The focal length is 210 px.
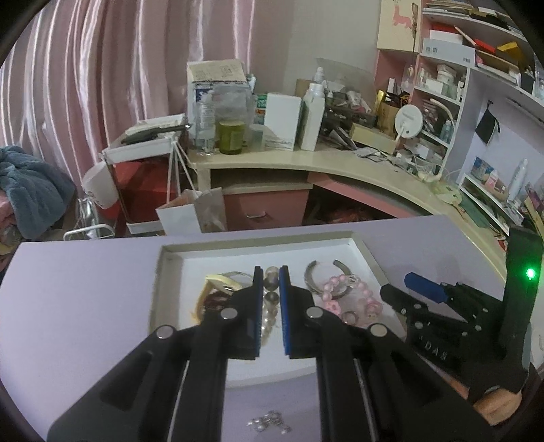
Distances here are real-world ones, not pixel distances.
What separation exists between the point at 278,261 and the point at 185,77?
0.831m

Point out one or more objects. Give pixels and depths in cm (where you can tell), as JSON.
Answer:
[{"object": "white shallow tray", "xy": [177, 253], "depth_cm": 27.2}, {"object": "pearl bracelet", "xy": [270, 295]}]

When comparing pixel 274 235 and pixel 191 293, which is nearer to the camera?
pixel 191 293

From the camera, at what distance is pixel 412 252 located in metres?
0.336

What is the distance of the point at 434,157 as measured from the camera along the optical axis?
71.7 cm

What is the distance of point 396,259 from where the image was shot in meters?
0.319

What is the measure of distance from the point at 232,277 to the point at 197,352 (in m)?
0.220

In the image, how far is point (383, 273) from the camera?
0.876 ft

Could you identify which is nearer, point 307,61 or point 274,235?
point 274,235

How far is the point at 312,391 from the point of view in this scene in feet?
0.524

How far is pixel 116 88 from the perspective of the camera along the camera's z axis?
543 millimetres

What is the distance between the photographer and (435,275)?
29.1cm

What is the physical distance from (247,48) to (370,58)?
69.1cm

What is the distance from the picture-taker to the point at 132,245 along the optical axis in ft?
0.931

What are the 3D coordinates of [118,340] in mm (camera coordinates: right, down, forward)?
(-181, 140, 169)

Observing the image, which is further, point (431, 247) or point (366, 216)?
point (366, 216)

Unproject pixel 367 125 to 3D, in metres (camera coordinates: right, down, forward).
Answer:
(0.479, -0.477, 0.879)

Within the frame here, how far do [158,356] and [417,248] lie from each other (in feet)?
1.456
